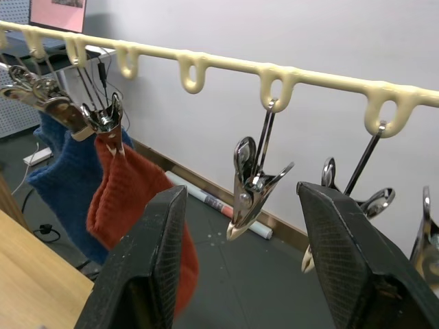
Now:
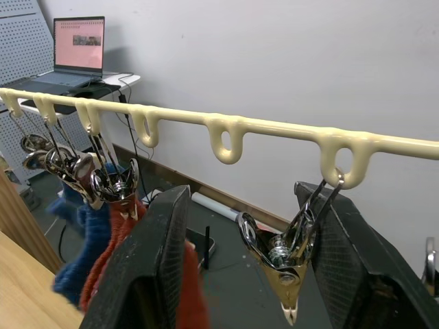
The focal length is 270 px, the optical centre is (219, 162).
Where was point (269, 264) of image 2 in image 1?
moved
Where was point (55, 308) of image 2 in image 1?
[18, 257]
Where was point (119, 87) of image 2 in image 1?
[98, 54]
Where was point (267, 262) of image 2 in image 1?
moved
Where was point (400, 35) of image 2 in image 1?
[374, 38]
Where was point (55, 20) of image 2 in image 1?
out of view
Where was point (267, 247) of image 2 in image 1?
moved
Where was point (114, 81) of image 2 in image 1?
[94, 47]
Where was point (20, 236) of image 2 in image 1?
out of view
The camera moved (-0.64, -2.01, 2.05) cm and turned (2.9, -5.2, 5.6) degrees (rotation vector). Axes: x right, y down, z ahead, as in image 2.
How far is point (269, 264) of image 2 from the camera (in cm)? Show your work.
In image 1: it moved, so can't triangulate
Depth ≈ 8.8 cm
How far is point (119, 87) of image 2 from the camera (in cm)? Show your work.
In image 1: (98, 54)
Lens distortion: small
With the camera's turn undone = (98, 54) rotated by (-2.9, 5.2, -5.6) degrees = (119, 84)
Shift in y = 84 − 87 = -3 px, too small to triangulate
Depth ≈ 96.7 cm
